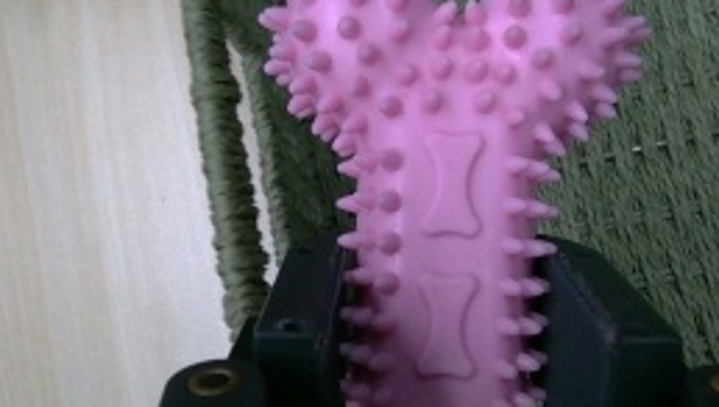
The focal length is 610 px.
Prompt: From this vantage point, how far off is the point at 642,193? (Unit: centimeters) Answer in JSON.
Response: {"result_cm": 23.2}

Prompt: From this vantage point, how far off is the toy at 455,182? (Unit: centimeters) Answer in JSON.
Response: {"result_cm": 7.7}

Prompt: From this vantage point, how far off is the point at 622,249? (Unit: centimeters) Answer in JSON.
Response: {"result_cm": 22.9}

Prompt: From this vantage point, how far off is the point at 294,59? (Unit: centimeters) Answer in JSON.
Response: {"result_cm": 8.3}

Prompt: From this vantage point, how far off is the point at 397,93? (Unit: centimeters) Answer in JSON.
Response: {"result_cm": 7.9}

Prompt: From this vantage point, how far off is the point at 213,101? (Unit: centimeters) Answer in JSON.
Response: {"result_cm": 14.1}

